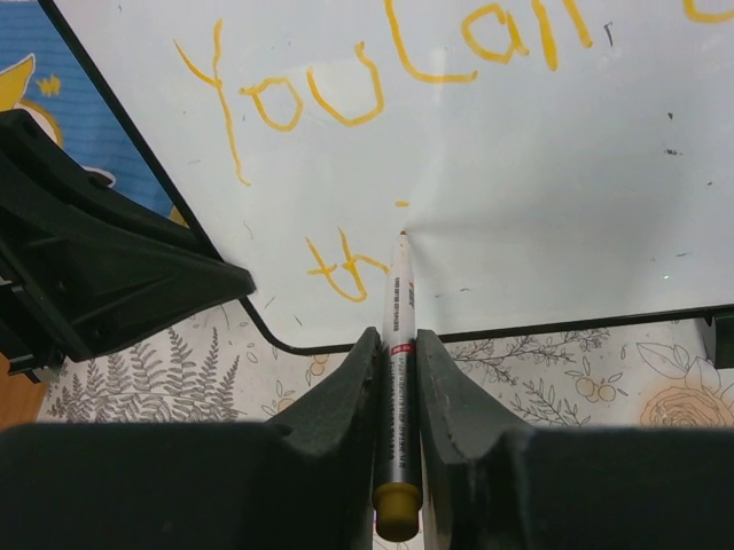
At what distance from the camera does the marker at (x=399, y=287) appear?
about 170 mm
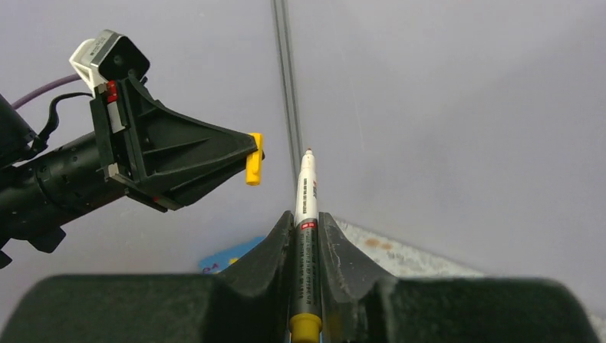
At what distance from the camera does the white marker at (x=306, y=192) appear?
about 166 mm
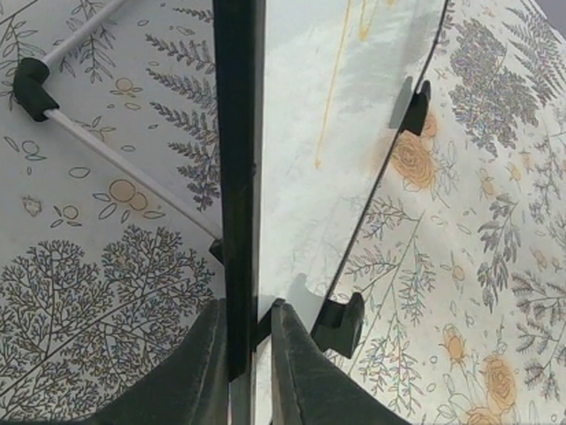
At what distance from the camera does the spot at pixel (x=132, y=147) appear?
about 244 mm
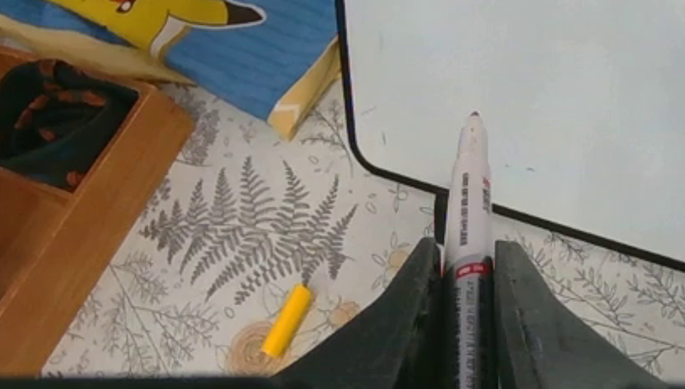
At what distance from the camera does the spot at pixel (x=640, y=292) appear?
about 357 mm
